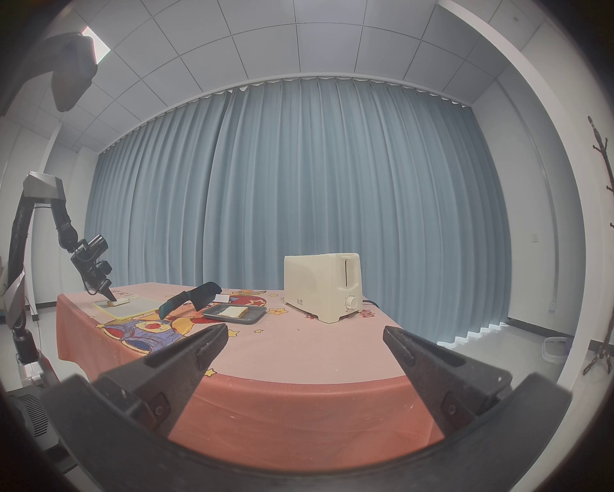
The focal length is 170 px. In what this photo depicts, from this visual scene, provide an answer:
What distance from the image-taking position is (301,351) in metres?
0.252

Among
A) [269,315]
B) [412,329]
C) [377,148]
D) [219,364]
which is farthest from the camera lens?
[377,148]

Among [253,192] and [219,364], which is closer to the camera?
[219,364]

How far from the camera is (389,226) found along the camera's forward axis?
1.264m

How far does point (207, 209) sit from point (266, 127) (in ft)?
3.101

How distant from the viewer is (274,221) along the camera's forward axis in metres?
1.283

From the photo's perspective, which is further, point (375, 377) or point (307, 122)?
point (307, 122)

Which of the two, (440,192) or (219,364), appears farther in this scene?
(440,192)

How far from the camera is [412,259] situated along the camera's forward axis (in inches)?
48.44

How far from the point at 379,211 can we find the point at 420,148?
84.1 cm

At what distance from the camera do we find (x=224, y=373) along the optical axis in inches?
7.09

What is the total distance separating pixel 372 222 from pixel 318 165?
25.37 inches

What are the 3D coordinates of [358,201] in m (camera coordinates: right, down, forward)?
(0.431, -0.366, 1.291)

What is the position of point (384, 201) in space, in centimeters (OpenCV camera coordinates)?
(65.0, -36.8, 127.6)

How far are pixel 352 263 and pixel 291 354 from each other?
0.872ft

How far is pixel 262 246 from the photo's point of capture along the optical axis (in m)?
1.295

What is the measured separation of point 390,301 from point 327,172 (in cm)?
116.8

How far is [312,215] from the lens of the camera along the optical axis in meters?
1.293

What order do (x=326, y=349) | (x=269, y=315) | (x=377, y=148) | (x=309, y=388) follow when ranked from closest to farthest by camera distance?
(x=309, y=388), (x=326, y=349), (x=269, y=315), (x=377, y=148)

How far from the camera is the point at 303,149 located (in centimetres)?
132.9

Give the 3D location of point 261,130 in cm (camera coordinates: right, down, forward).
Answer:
(-41.8, -109.9, 136.4)

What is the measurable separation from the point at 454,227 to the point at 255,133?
6.704 ft

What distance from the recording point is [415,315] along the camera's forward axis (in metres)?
1.198
